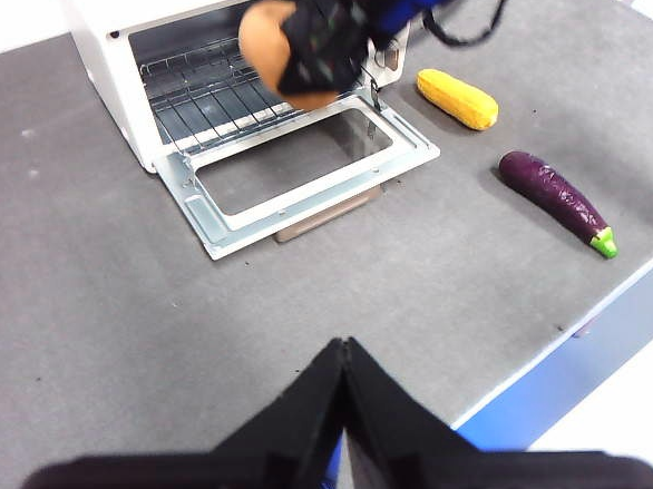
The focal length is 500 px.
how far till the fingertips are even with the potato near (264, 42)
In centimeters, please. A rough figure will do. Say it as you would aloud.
thirty-five centimetres

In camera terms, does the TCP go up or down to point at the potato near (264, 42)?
up

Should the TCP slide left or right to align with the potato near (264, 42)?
left

